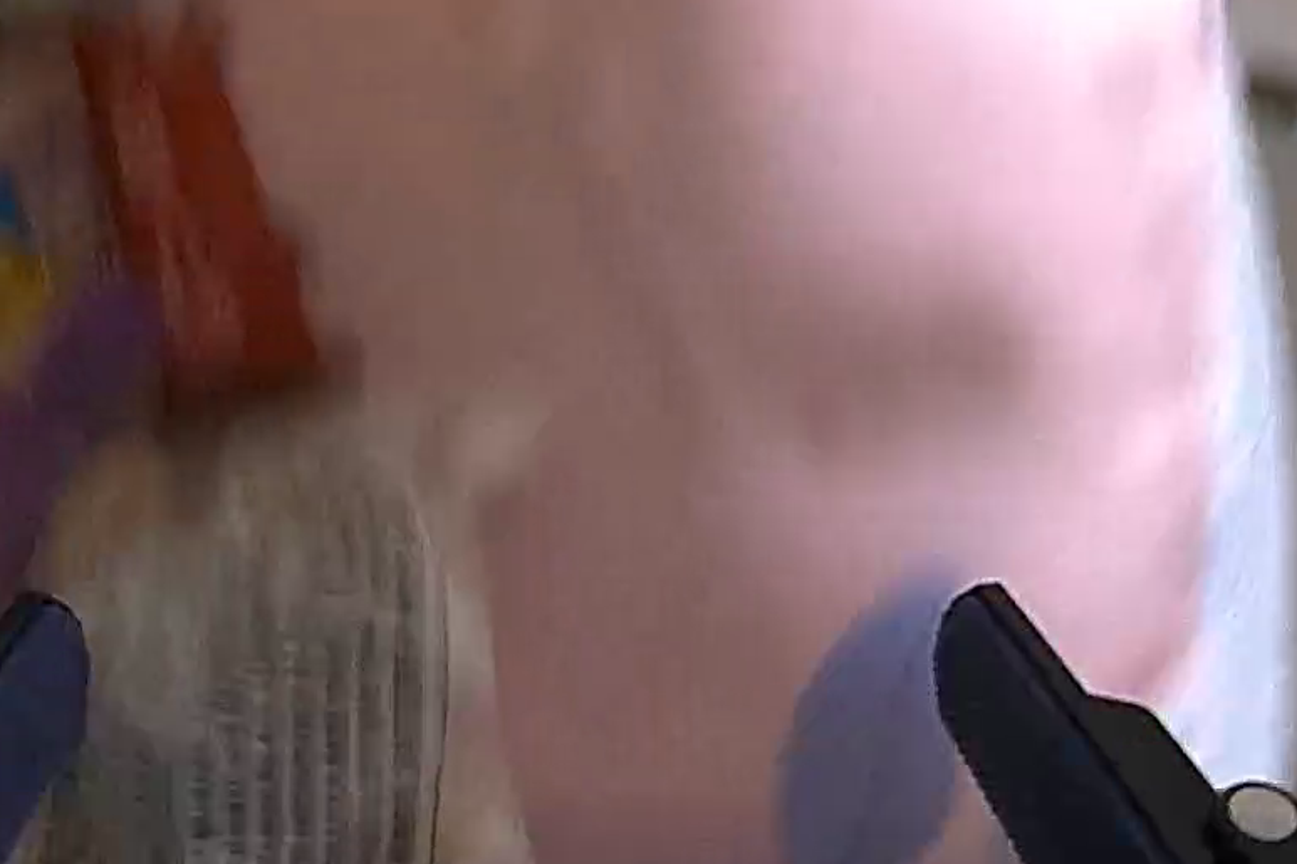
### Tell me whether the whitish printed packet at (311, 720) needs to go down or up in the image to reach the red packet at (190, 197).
up

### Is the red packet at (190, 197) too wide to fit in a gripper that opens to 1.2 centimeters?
Yes.

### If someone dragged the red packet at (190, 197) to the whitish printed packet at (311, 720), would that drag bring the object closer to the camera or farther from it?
closer

